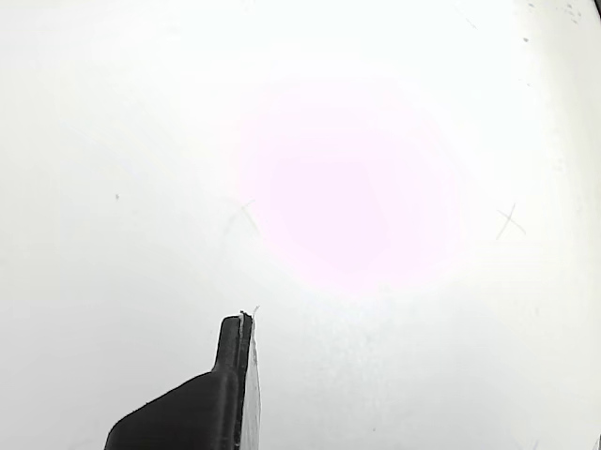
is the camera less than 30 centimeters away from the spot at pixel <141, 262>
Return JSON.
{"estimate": true}
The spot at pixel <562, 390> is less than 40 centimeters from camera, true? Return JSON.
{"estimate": true}
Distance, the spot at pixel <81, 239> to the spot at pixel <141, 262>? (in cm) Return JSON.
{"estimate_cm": 2.3}
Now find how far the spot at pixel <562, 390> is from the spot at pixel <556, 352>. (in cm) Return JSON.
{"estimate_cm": 1.4}
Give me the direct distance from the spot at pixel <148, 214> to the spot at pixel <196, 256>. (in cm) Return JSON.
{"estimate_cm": 2.2}
